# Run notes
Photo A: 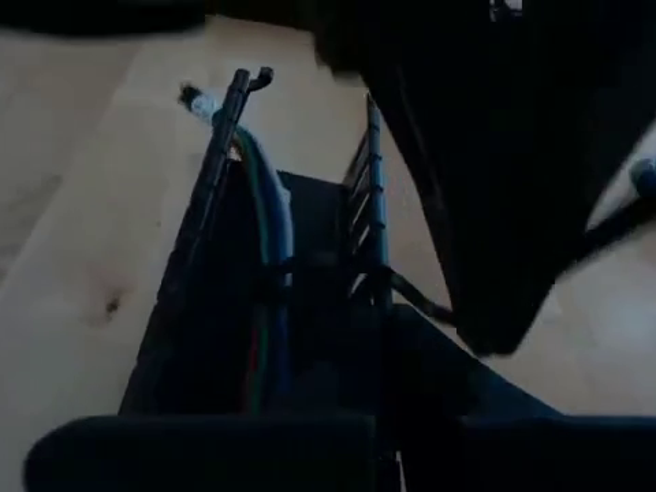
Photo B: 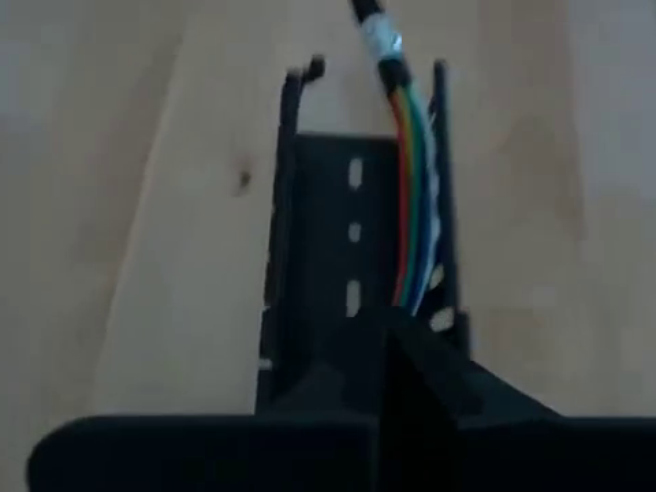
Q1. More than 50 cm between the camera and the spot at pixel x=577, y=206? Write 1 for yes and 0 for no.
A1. 0

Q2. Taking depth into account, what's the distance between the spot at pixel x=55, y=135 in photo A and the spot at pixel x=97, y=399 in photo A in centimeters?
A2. ~13.2 cm

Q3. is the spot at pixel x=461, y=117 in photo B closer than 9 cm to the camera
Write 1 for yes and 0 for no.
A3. 0

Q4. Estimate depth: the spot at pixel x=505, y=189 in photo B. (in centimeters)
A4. 18.7 cm from the camera.

